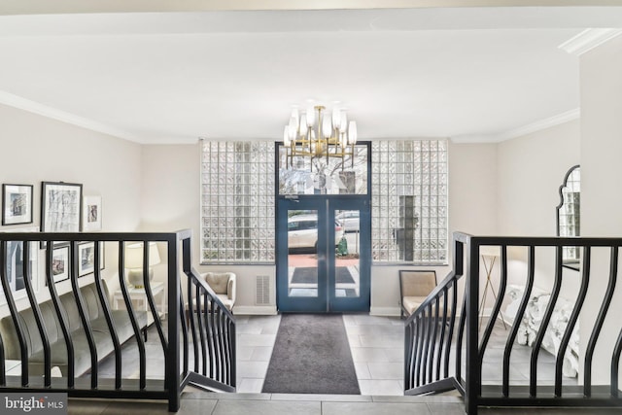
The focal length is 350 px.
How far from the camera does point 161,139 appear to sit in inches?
227

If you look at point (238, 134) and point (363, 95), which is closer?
point (363, 95)

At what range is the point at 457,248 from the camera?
182 centimetres

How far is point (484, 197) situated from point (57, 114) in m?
6.05

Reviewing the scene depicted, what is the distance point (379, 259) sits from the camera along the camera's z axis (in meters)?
5.86

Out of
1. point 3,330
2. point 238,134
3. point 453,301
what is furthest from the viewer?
point 238,134

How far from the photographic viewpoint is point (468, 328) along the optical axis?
1650 millimetres

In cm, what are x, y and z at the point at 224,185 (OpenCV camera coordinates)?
(-148, -38, 588)

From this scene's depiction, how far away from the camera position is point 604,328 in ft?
6.64

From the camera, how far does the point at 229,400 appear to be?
1.78 m

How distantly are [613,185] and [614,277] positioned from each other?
63 cm

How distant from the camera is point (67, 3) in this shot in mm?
1594

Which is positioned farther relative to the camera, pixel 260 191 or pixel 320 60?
pixel 260 191

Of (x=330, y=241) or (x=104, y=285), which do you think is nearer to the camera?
(x=104, y=285)

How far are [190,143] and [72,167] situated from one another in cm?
191

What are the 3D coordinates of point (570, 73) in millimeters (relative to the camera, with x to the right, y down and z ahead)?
(2086, -1080, 2789)

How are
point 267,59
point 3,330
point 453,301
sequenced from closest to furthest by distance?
point 453,301 → point 267,59 → point 3,330

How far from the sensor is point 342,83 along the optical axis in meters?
2.93

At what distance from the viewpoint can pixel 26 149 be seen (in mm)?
3555

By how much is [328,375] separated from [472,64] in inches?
131

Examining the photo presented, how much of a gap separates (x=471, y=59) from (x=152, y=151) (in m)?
5.10

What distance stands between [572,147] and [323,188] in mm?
3411

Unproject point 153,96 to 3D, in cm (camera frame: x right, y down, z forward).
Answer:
(-154, -108, 337)
